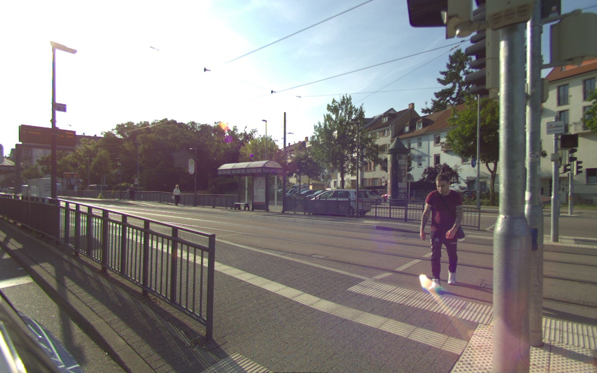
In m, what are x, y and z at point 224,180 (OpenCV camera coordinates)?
(-9.78, -0.72, 43.44)

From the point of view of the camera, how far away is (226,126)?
7050cm

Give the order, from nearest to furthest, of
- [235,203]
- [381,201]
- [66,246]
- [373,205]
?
[66,246] < [381,201] < [373,205] < [235,203]

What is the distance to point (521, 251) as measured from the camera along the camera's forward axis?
287 inches

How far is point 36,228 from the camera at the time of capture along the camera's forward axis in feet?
25.8

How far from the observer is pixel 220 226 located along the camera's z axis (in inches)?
486

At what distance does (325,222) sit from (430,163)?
39.9m

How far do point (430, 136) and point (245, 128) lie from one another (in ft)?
104

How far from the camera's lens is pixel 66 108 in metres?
7.82

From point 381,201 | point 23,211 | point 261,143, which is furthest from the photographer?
point 261,143

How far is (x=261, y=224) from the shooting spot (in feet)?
43.0

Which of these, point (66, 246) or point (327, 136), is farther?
point (327, 136)

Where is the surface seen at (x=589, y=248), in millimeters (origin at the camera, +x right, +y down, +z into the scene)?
(7338, 1525, 7707)

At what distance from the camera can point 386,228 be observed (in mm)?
11084

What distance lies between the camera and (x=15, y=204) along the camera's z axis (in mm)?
9950

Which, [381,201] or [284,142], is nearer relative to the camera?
[381,201]

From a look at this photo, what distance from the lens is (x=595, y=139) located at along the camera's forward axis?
29594 millimetres

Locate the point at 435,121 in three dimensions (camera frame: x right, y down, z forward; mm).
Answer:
(22091, -9741, 48551)

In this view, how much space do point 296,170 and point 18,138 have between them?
83.1ft

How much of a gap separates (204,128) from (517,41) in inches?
1813

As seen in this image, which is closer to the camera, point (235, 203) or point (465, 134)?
point (235, 203)

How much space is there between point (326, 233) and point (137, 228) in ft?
19.0

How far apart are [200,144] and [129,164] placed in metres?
15.7
